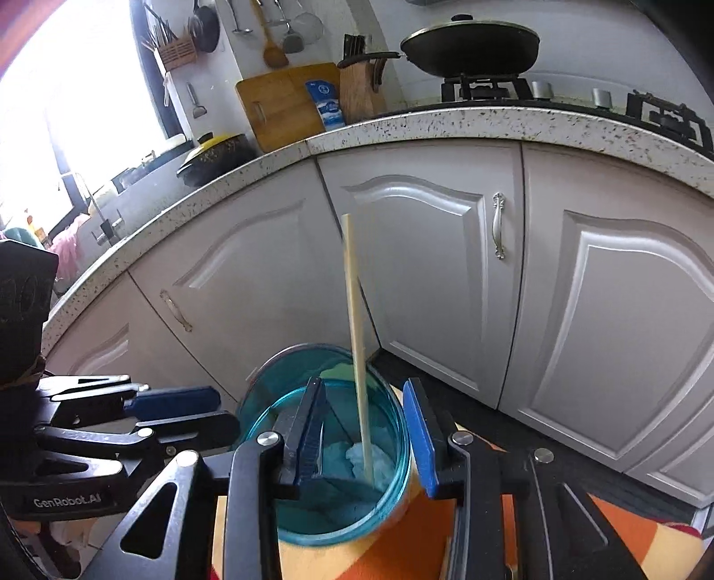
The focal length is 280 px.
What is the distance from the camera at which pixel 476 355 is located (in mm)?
598

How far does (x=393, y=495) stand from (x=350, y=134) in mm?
506

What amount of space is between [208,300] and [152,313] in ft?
0.41

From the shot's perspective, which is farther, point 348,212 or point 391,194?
point 348,212

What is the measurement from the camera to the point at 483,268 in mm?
432

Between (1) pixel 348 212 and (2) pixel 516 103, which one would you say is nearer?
(2) pixel 516 103

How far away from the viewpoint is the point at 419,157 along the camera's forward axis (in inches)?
14.71

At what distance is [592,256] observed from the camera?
26.2 centimetres

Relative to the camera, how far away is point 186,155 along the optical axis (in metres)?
0.74

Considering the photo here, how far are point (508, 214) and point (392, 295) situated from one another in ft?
1.32

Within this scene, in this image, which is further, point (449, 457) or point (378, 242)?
point (378, 242)

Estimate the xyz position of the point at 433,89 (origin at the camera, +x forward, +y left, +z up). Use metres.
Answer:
(0.700, -0.259, 0.800)

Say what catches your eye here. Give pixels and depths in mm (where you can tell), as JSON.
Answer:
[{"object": "chopstick", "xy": [354, 312]}, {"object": "cup", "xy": [396, 451]}, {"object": "speckled countertop", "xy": [401, 130], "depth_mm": 338}]

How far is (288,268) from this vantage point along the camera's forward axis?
62.1 centimetres

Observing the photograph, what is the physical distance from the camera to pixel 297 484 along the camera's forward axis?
0.07m

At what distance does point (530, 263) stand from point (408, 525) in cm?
38.0

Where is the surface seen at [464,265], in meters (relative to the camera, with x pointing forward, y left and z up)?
(0.460, -0.186, 0.091)

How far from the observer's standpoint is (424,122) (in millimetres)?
304
